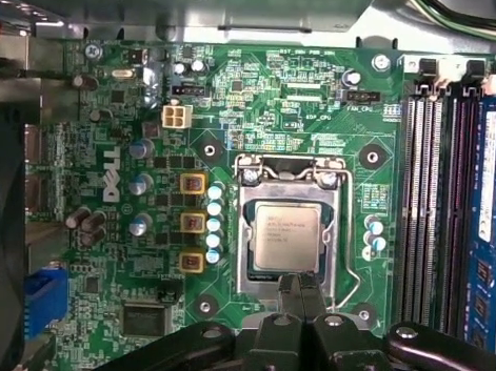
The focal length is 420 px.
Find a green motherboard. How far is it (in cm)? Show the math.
Position in the image: (178, 127)
Opposite edges: (39, 205), (397, 218)
Size in pixels = sqrt((397 - 39)**2 + (218 - 205)**2) = 358 px
Actual size ~ 17.0 cm
Depth = focal length * actual size / size in pixels = 420 * 17.0 / 358 = 19.9 cm
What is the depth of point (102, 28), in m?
0.202
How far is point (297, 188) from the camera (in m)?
0.189
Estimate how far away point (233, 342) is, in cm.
10.0
